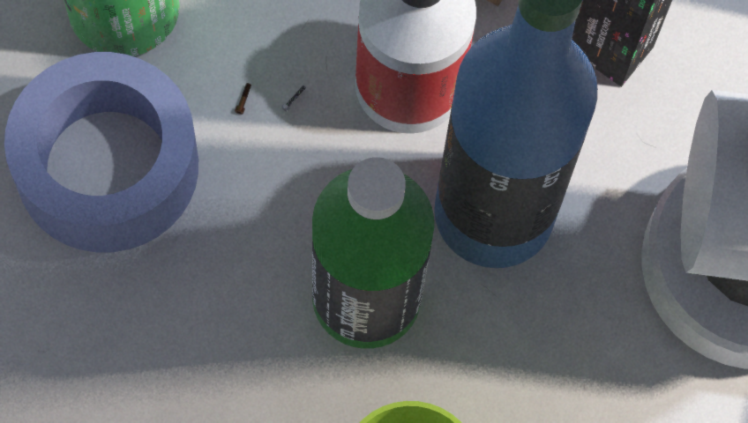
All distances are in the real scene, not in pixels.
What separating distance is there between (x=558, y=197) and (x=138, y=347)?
10.67 inches

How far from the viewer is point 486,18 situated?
1.21m

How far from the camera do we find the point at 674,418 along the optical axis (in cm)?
111.5

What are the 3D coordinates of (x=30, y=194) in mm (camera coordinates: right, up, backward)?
(-205, 10, -1101)

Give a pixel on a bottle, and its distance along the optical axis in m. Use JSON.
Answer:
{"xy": [514, 136], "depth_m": 0.963}

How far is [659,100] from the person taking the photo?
1189 mm

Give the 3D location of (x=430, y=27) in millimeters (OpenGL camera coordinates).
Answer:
(32, 106, -1066)

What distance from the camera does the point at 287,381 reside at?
1115mm

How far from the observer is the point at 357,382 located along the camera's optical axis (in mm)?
1116

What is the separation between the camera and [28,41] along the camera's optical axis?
1.19m

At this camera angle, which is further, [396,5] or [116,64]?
[116,64]

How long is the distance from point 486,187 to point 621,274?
15.9 cm

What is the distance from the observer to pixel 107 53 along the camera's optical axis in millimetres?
1136

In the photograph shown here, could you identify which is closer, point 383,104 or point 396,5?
point 396,5

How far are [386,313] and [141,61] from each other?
0.23 metres

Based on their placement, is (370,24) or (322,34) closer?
(370,24)

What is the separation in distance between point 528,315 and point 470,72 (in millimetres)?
219

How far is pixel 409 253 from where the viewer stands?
39.28 inches
